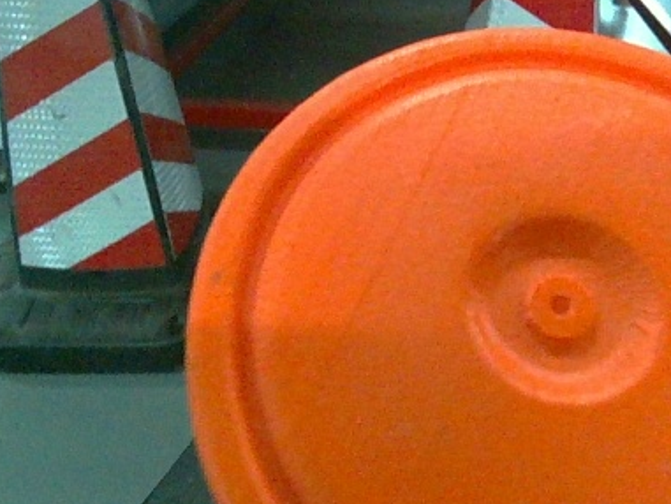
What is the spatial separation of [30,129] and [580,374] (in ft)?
2.82

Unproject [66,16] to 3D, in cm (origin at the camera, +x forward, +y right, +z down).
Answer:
(76.8, -28.6, -25.2)

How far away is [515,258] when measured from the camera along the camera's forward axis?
72 mm

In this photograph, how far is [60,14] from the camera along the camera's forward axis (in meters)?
0.77

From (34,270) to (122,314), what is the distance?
0.407ft

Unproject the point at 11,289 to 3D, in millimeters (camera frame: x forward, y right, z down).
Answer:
(951, -411, 46)

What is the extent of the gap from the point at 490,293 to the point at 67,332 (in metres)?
0.90

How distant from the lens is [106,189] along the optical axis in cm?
86.8

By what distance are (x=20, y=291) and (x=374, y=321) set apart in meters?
0.96

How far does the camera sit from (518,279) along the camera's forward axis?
0.238 ft

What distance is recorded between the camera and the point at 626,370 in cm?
7.1

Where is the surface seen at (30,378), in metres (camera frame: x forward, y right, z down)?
(0.920, -0.372, 0.153)

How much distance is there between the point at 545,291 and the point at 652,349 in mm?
12

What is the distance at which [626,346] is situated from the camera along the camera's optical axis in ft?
0.23

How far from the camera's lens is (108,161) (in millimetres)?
851

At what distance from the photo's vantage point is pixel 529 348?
0.07m

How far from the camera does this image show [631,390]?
71 mm
